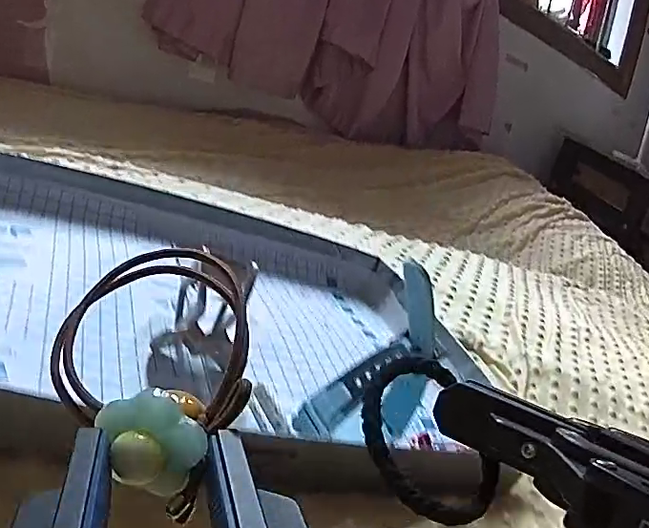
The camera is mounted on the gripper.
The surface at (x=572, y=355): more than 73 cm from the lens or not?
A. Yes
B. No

B.

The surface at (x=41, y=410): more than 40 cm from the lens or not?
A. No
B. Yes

A.

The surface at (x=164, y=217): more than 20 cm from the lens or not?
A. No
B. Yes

B.

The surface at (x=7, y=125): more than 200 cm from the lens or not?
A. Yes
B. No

B.

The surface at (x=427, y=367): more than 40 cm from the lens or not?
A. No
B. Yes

A.

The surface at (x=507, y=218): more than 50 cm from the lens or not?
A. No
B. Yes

B.

